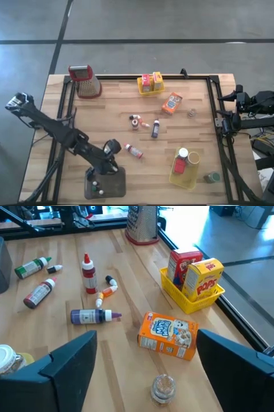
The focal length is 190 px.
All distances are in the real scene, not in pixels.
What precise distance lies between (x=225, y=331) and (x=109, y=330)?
0.934 ft

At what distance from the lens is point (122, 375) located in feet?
1.219

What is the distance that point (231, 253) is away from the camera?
7.869 feet

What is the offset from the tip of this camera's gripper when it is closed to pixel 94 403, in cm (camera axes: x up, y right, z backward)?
(-15.2, -8.4, -22.5)

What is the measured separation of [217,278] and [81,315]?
33.5 centimetres

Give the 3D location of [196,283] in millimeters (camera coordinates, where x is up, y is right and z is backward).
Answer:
(59, 136, -425)

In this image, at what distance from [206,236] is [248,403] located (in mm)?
2978

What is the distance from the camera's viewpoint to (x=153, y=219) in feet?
2.247

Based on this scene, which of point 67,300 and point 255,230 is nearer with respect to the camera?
point 67,300

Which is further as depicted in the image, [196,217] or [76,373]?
[196,217]

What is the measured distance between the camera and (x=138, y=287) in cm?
55.8

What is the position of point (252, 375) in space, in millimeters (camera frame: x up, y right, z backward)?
(-23, 41, -66)

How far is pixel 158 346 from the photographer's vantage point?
39.8 cm

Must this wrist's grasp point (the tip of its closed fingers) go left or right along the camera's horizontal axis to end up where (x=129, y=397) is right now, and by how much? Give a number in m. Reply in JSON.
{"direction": "left", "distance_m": 0.023}

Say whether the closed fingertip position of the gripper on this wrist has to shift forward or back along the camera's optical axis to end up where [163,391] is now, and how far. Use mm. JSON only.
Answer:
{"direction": "forward", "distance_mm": 192}

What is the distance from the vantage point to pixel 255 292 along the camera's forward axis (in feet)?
6.187

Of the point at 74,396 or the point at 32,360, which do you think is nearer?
the point at 74,396

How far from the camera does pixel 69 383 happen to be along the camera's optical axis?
2.77 inches

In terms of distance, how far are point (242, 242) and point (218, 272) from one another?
265.0cm

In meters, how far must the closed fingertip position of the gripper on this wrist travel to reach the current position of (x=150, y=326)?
0.301

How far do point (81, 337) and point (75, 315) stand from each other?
35.9 cm

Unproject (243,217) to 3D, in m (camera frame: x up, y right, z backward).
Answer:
(1.535, 1.793, -3.096)

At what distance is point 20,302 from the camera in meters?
0.495

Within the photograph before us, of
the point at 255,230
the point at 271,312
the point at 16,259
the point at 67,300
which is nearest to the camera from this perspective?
the point at 67,300

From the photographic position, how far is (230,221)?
3.119 metres

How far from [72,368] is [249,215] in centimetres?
379.3

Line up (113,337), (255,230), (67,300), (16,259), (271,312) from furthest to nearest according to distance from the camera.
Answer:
(255,230), (271,312), (16,259), (67,300), (113,337)
